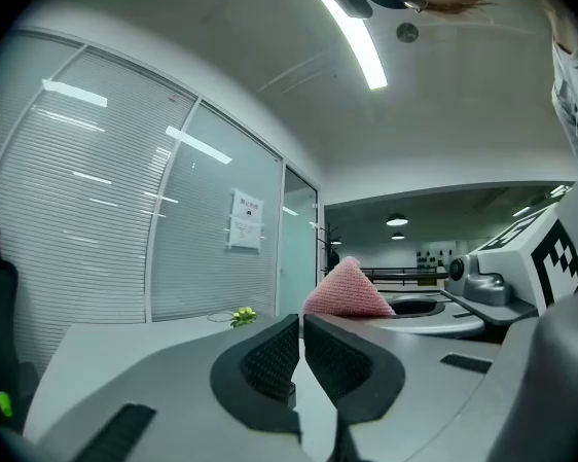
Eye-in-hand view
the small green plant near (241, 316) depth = 25 in
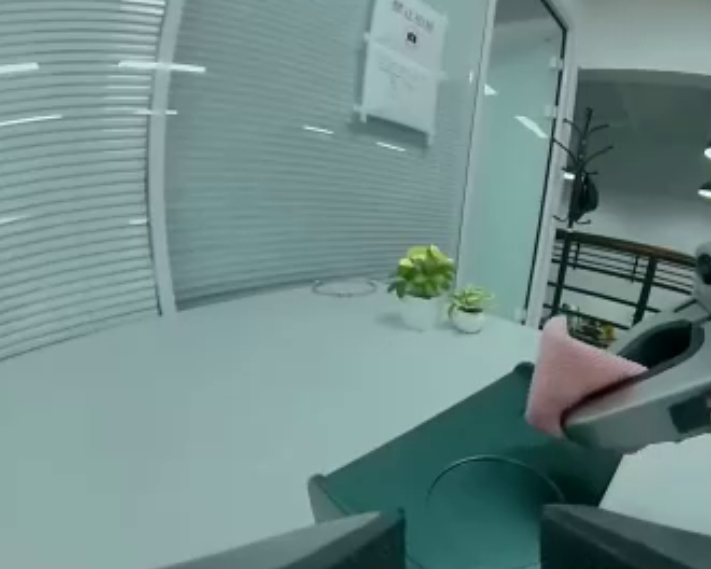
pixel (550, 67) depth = 65 in
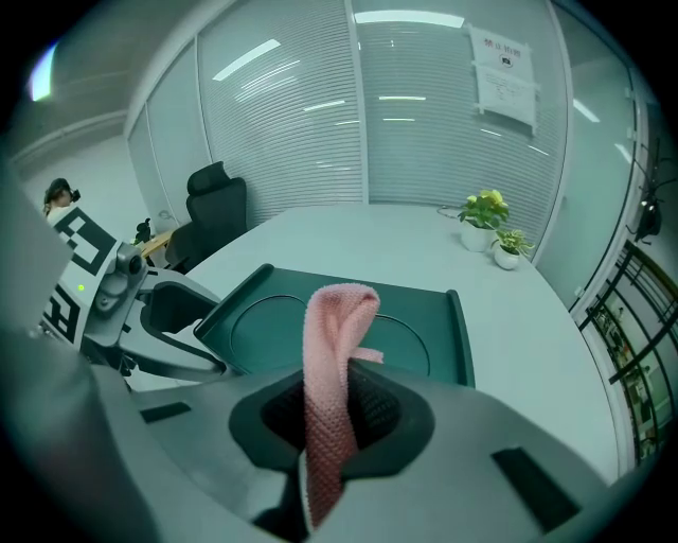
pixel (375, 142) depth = 24 in
